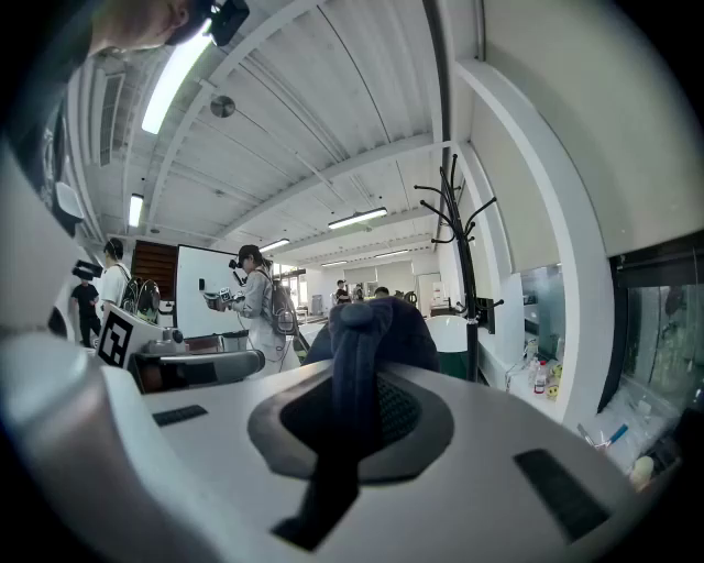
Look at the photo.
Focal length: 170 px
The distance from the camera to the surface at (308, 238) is 466 centimeters.
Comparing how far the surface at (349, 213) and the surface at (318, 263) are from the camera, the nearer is the surface at (349, 213).
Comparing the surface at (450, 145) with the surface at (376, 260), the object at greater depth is the surface at (376, 260).
